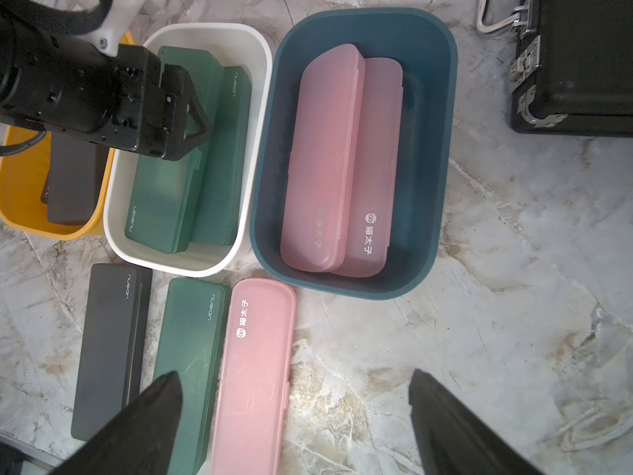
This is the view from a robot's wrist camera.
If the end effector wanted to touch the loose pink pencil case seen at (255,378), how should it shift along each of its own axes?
left: 45 millimeters, then down: 168 millimeters, then forward: 131 millimeters
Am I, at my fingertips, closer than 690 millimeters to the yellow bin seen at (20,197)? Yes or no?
yes
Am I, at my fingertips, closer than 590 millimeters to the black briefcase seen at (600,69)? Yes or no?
yes
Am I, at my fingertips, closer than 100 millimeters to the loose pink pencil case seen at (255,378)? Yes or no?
no
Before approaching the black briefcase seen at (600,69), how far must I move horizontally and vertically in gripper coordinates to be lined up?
right: 234 millimeters, then up: 103 millimeters
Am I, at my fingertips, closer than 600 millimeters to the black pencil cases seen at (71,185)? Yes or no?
yes
